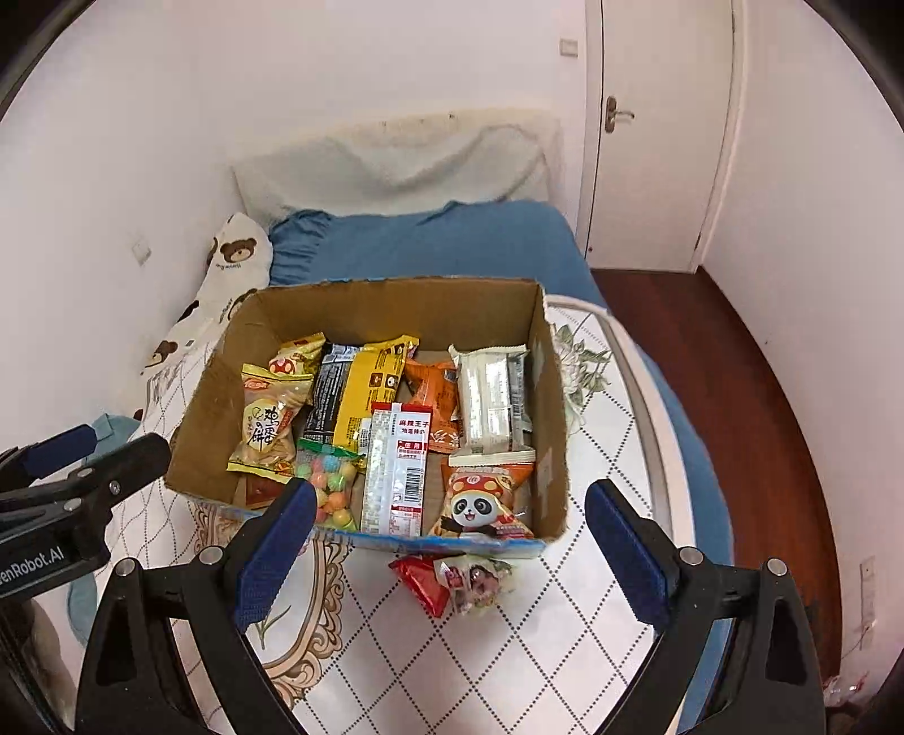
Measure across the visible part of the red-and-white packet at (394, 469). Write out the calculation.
Physical span: about 5.2 cm
Endpoints: (367, 467), (424, 472)
Span in pixels = sqrt((424 - 367)^2 + (472 - 467)^2) = 57 px
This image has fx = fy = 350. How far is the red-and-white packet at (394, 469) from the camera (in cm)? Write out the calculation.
Distance = focal length * physical span / span in pixels = 350 * 5.2 / 57 = 31.9 cm
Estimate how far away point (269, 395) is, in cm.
31.5
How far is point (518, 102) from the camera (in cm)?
109.6
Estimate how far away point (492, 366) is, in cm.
31.3
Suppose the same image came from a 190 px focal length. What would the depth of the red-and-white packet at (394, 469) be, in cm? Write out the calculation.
Distance = focal length * physical span / span in pixels = 190 * 5.2 / 57 = 17.3 cm
